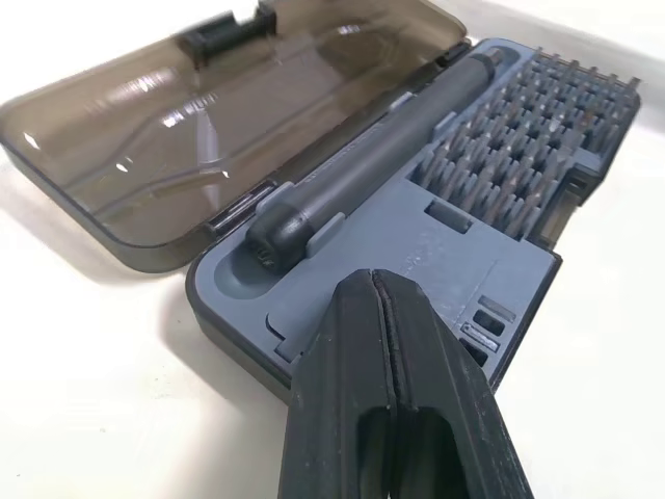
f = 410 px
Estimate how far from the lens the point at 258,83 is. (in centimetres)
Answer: Close to 18.0 centimetres.
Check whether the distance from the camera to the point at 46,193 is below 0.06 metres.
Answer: No.
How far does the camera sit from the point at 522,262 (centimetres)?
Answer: Close to 11.8 centimetres.
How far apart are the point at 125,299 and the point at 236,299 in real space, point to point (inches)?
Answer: approx 1.4 inches
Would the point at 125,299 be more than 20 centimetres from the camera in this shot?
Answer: No.
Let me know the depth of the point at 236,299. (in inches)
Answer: The depth is 4.1 inches.
